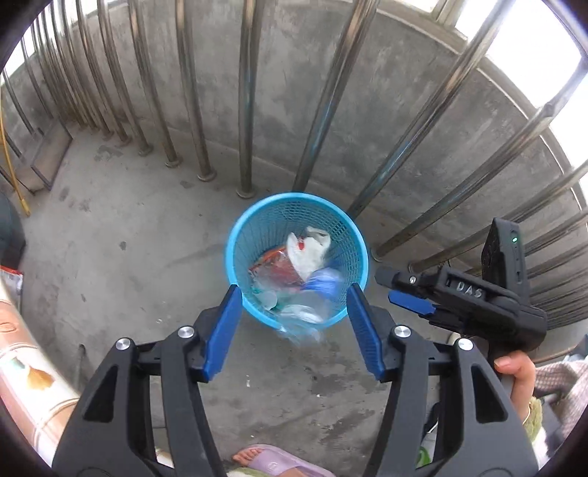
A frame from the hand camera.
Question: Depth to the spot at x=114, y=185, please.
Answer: 58.8 cm.

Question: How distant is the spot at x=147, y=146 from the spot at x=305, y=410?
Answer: 97.4 cm.

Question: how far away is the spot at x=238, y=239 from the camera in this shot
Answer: 38.9 cm.

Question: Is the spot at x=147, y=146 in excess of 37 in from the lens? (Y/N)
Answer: N.

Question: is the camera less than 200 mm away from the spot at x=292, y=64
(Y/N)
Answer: N.

